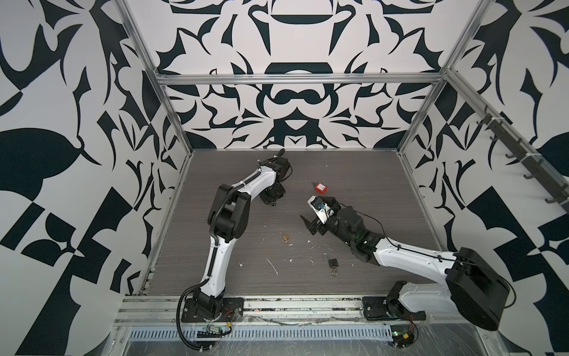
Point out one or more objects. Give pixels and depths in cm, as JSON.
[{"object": "aluminium front rail", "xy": [256, 309], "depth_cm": 76.3}, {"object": "white cable duct", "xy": [379, 332], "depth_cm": 72.1}, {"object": "black padlock", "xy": [333, 264], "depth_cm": 85.1}]
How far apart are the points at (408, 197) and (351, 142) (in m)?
0.408
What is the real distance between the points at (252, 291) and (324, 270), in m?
0.276
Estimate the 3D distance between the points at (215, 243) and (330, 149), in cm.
87.0
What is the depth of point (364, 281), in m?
0.815
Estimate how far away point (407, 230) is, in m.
0.968
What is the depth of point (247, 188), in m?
0.621
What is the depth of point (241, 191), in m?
0.602
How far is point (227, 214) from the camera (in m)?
0.593
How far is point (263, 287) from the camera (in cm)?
80.2
